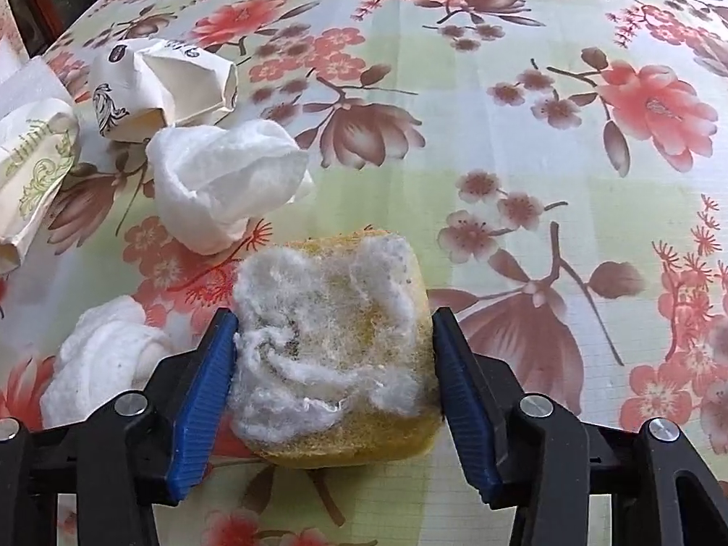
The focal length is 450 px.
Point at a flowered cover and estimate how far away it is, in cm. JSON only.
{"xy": [650, 200], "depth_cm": 15.6}
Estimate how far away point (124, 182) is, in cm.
21.9
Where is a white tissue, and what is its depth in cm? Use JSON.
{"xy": [216, 178], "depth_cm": 15.0}
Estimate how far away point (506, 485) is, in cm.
6.1
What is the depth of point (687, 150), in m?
0.167
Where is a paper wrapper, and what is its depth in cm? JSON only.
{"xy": [147, 86], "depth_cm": 20.0}
